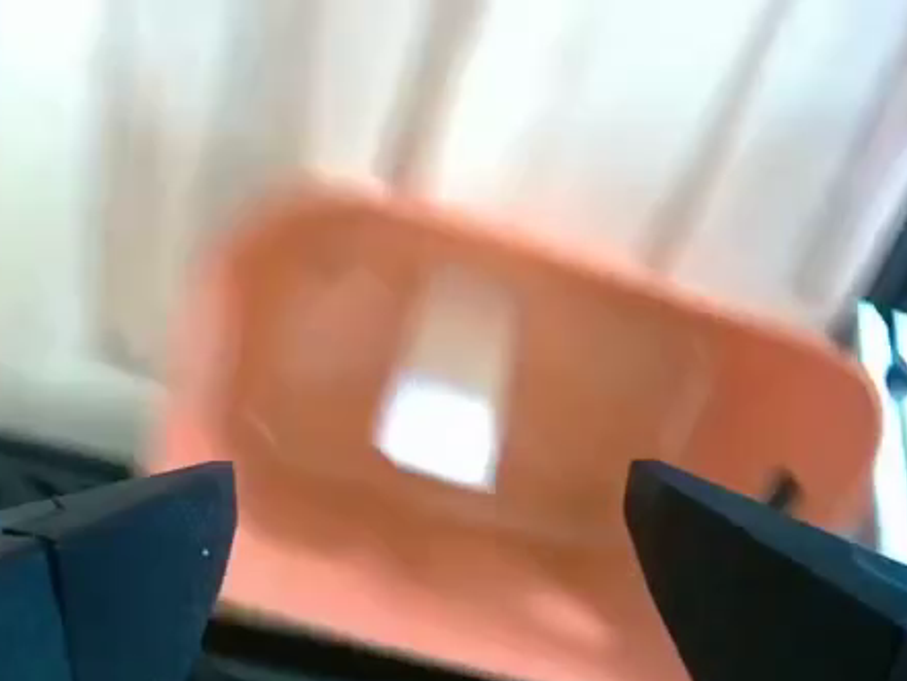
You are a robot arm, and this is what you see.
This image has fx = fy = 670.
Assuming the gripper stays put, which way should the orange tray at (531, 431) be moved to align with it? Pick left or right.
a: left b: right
a: left

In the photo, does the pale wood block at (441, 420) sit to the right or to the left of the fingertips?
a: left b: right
b: right

